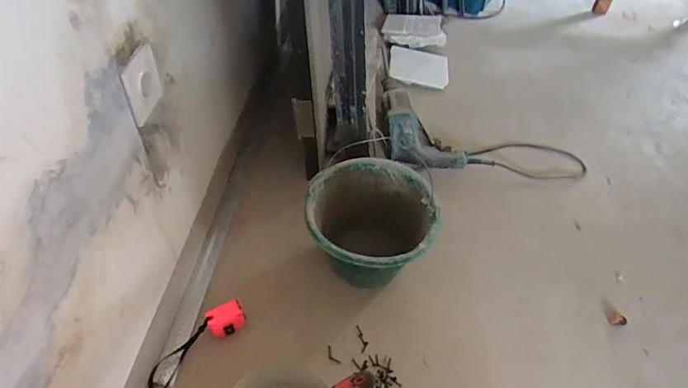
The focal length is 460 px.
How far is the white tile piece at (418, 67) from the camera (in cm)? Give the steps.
Opposite edges: (389, 62), (448, 74)
True size ≈ 21.6 cm
Size in pixels = √((448 − 389)² + (74 − 62)²) = 60 px
Distance = focal length × true size ÷ size in pixels = 460 × 21.6 ÷ 60 = 165.6 cm
